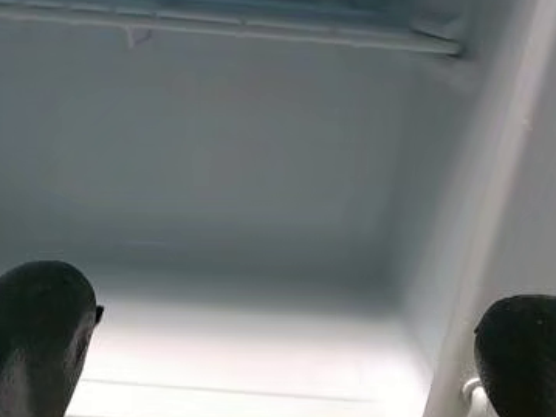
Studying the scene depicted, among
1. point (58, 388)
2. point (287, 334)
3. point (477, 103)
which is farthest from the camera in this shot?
point (287, 334)

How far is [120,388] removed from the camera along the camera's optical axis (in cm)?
34.2

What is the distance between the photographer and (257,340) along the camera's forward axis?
397mm

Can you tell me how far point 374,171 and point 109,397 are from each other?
0.786 feet

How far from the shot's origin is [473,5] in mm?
328

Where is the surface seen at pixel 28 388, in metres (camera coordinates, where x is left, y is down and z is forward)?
(0.030, 0.022, 0.072)

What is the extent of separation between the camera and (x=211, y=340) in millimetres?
392

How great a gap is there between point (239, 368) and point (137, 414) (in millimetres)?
71

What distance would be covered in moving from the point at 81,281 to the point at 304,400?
0.900 ft

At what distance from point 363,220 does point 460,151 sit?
0.146 meters

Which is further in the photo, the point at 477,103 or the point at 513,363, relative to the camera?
the point at 477,103

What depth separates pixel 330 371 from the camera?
37.4 centimetres

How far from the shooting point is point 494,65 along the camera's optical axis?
0.984ft

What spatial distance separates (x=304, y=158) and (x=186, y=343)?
15.5 cm

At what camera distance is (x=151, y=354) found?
373mm

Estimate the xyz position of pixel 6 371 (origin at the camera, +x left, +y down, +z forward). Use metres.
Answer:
(0.030, 0.018, 0.067)

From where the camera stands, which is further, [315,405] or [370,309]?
[370,309]

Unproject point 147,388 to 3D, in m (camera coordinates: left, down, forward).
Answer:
(0.074, 0.102, 0.345)

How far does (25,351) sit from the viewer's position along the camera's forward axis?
72 mm

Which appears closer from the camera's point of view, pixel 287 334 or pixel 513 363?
pixel 513 363

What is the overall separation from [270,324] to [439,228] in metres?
0.131

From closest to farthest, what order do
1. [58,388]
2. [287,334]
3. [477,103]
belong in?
[58,388]
[477,103]
[287,334]

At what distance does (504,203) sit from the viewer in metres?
0.165
